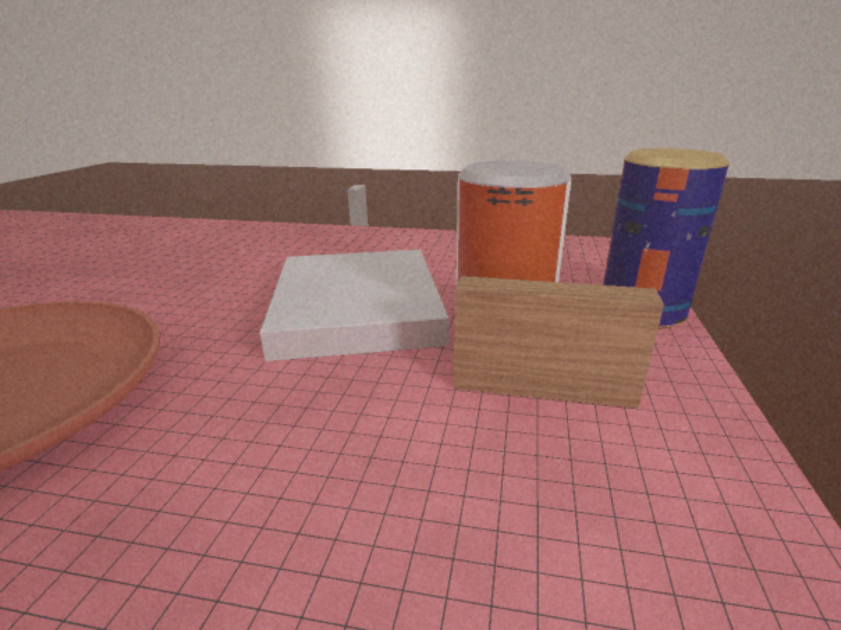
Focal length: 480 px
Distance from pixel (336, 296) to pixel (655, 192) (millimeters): 234
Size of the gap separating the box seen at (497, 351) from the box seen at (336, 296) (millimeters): 34
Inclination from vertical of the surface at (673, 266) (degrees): 0
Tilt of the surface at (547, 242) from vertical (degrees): 0
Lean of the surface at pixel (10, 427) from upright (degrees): 90
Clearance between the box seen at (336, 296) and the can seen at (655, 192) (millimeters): 131
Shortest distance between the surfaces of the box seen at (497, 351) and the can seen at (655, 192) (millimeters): 85
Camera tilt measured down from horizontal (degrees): 26
